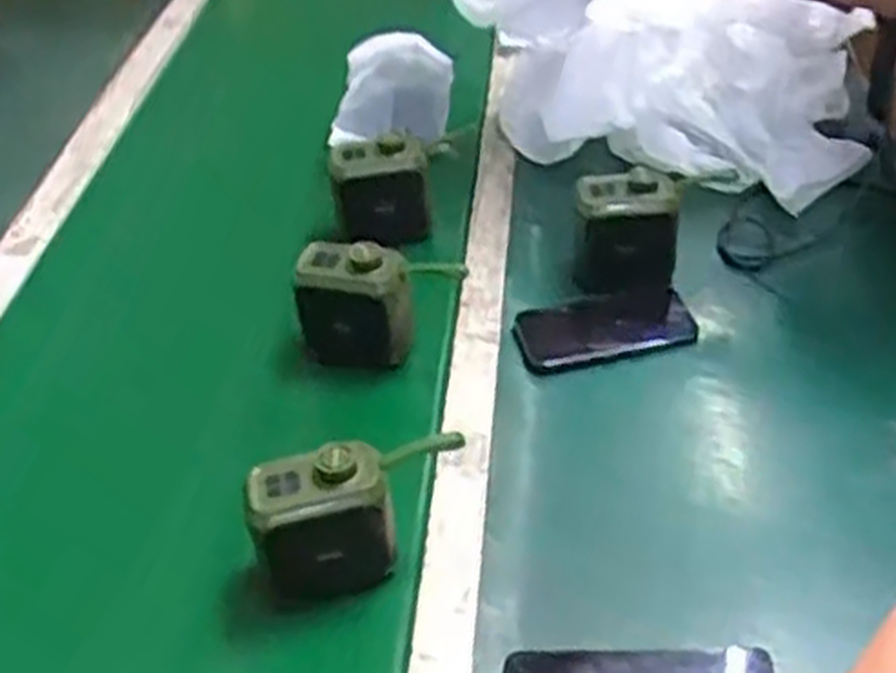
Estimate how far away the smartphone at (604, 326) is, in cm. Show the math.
Edge pixels: (518, 347), (689, 310)
Physical span parallel to the image plane ≈ 14.9 cm
Apparent span = √((689 − 518)² + (347 − 310)²) = 175 px
Focal length ≈ 1110 px
Depth = focal length × physical span ÷ apparent span = 1110 × 14.9 ÷ 175 = 94.5 cm
